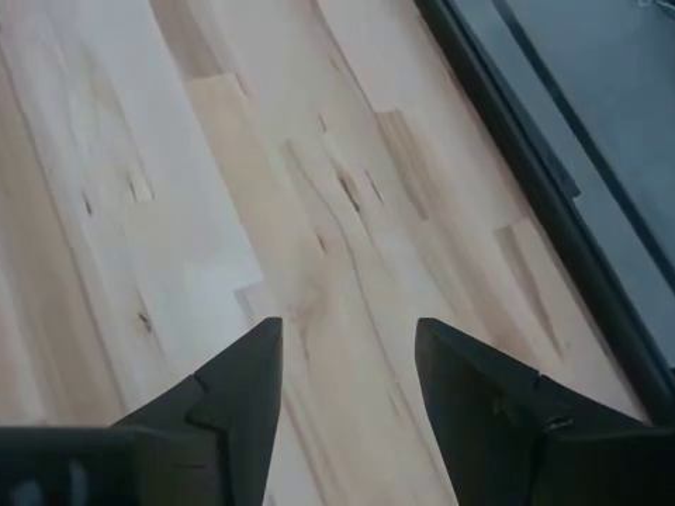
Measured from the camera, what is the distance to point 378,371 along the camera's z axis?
11.11 inches

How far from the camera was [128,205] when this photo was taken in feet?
0.860

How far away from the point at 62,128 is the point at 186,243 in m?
0.103

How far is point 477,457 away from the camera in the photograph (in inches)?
3.12

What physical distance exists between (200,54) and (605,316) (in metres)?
0.352

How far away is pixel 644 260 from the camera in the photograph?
67.10 inches

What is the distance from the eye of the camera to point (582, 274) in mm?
357

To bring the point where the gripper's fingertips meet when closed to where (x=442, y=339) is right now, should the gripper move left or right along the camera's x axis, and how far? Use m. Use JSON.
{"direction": "right", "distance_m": 0.018}

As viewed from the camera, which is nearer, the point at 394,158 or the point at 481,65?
the point at 394,158

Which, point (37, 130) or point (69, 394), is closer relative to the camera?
point (69, 394)

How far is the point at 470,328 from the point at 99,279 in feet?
0.773

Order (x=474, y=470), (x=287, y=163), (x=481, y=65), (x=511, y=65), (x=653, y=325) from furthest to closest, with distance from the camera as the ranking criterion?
(x=511, y=65) → (x=653, y=325) → (x=481, y=65) → (x=287, y=163) → (x=474, y=470)

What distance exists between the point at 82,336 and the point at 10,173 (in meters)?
0.103

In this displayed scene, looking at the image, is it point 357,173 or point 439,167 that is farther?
point 439,167

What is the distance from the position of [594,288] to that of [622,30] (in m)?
2.382

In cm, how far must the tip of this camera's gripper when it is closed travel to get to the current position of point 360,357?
17.8

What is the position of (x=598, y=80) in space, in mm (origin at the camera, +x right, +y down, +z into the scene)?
(1092, -725, 1986)

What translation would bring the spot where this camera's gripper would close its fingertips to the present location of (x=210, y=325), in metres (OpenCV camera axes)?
(-0.076, 0.022, 0.146)

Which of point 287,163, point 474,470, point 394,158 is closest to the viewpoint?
point 474,470

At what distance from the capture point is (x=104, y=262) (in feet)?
0.809

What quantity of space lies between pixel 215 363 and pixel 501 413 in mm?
47

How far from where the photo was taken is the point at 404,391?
0.931 ft

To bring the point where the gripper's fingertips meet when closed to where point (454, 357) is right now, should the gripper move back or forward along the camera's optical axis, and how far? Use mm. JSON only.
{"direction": "back", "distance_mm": 23}

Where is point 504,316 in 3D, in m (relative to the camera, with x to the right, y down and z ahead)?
(0.116, 0.045, 0.328)

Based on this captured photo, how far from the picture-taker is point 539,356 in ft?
1.074

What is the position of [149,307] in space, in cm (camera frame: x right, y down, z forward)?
(-10.5, 3.0, 24.8)

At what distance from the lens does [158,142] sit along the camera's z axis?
0.282 meters
